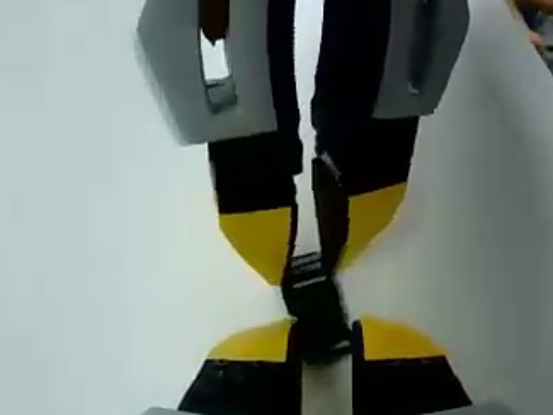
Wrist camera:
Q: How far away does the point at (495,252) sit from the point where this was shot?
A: 13.4 cm
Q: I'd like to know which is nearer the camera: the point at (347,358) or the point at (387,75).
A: the point at (387,75)
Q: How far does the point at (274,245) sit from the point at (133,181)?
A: 10.1 cm
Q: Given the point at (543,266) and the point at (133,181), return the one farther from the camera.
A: the point at (133,181)
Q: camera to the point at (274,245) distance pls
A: 10.0 cm
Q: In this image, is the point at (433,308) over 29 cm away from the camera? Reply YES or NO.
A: NO
